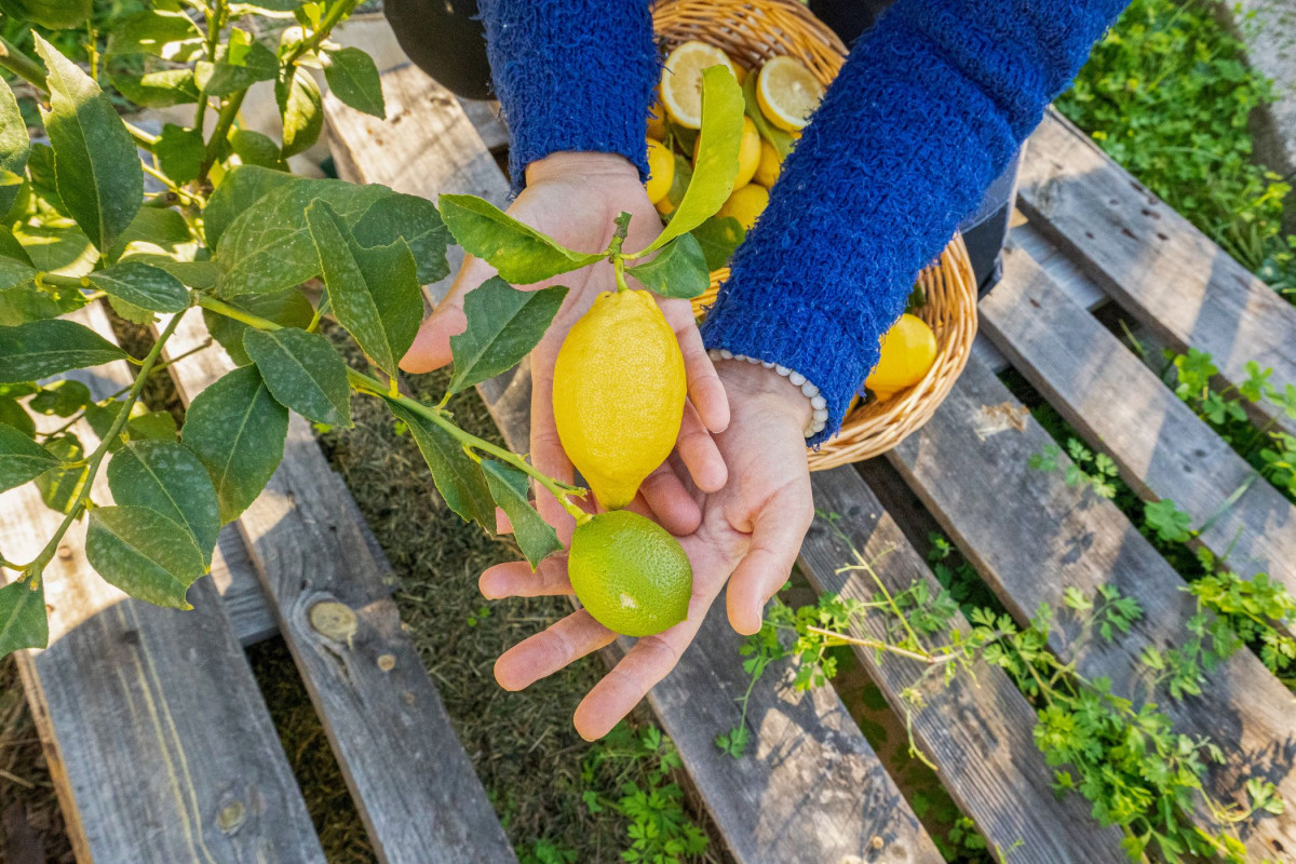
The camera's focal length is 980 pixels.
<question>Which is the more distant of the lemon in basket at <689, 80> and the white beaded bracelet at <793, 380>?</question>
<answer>lemon in basket</answer>
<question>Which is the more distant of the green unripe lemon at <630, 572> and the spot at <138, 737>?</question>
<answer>spot at <138, 737></answer>
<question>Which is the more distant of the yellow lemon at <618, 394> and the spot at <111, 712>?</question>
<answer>spot at <111, 712></answer>
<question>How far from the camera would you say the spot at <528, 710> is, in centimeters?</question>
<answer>72.0</answer>
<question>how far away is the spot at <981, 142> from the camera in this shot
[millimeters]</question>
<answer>560</answer>
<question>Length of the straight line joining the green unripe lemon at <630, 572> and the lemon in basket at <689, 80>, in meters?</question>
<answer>0.456</answer>
